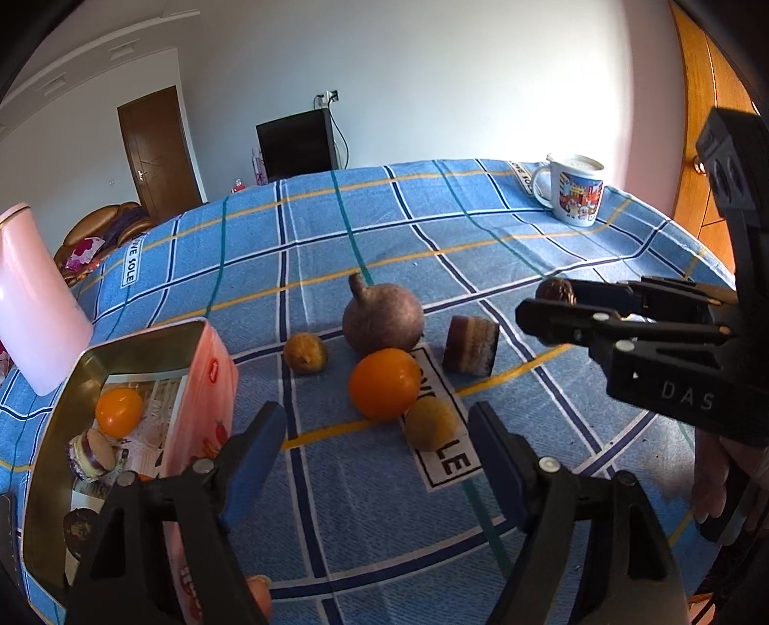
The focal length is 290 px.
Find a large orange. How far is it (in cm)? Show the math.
Pixel: (383, 385)
Opposite edges: (357, 409), (413, 358)
Apparent size = sqrt((413 - 357)**2 + (409 - 358)**2) = 76 px
Real size ~ 3.9 cm
Distance = focal length * real size / apparent size = 290 * 3.9 / 76 = 14.9 cm
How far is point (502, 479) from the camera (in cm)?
7.5
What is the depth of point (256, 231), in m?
0.33
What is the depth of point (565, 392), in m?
0.15
